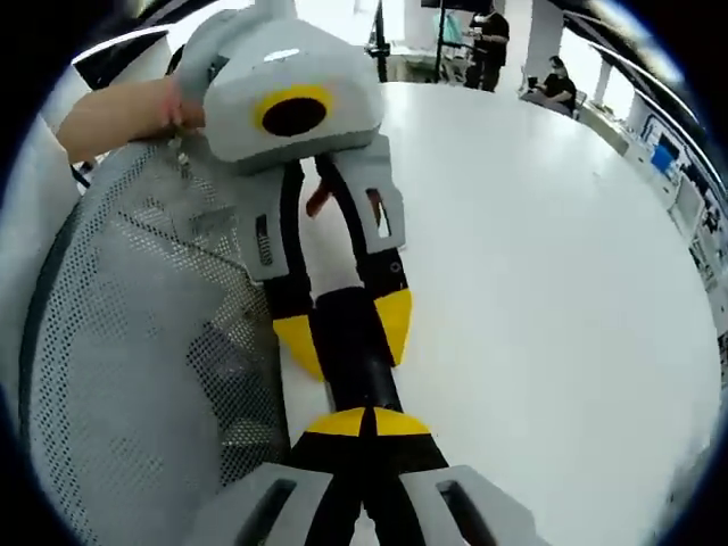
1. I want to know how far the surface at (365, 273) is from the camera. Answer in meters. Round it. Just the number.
0.13
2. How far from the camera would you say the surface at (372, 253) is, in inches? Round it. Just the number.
5
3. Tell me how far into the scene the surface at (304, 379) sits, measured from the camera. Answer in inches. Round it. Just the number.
6
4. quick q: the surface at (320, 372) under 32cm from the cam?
Yes.
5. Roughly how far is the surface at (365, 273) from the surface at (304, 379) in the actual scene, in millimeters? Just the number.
82
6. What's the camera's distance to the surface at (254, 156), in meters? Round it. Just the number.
0.08
